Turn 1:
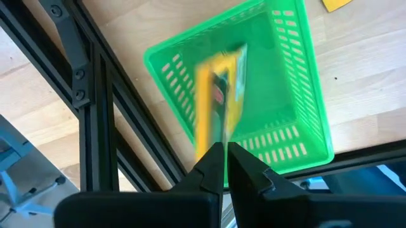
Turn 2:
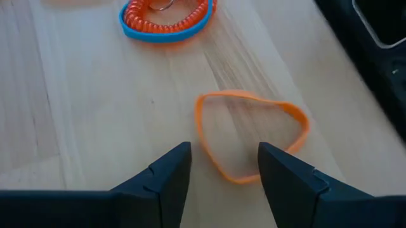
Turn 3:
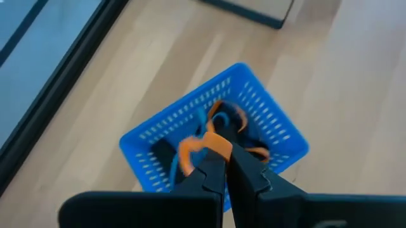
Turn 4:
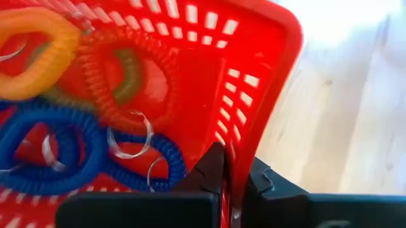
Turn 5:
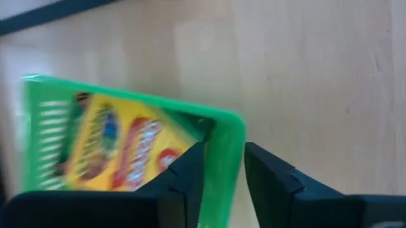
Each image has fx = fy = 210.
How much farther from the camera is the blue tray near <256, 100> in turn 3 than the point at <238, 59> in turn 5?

7.6 centimeters

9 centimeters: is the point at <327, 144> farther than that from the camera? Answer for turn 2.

yes

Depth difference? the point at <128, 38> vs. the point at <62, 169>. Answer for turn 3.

approx. 4.0 centimeters

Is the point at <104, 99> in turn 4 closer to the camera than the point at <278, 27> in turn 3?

yes

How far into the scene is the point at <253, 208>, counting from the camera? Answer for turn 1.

approx. 6.2 centimeters

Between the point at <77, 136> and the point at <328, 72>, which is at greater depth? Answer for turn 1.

the point at <77, 136>

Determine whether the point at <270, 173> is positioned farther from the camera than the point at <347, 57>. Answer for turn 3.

no

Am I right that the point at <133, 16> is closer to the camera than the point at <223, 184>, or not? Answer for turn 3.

no

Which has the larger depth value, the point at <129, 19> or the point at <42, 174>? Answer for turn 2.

the point at <129, 19>

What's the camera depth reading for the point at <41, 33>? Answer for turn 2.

approx. 12.6 centimeters

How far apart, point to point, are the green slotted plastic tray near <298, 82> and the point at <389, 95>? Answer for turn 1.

approx. 11.2 centimeters

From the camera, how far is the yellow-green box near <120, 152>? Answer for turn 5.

approx. 14.5 centimeters

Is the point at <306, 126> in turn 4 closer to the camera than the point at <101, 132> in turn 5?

no

